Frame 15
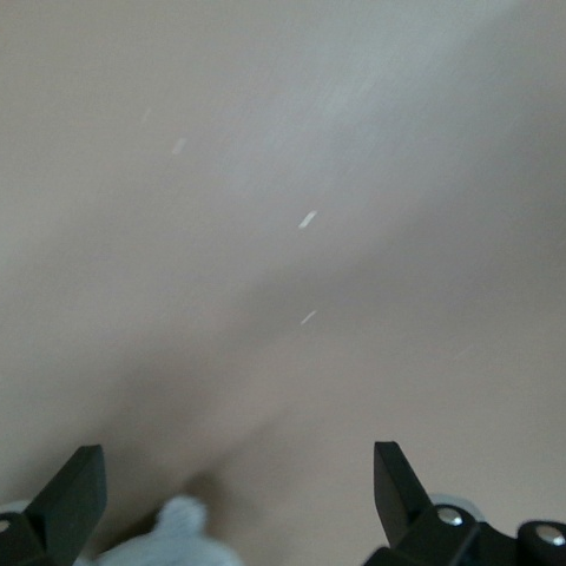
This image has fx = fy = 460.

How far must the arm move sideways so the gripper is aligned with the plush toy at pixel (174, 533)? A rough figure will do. Left by 4cm.
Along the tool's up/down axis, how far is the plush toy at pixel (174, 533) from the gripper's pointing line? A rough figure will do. Down by 9cm.
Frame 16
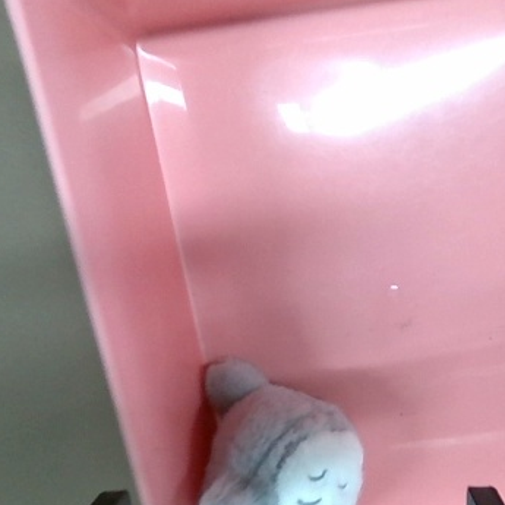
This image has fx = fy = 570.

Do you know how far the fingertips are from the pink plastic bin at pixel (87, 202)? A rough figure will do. 13cm.
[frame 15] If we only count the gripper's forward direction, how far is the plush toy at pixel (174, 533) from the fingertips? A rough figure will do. 8cm.
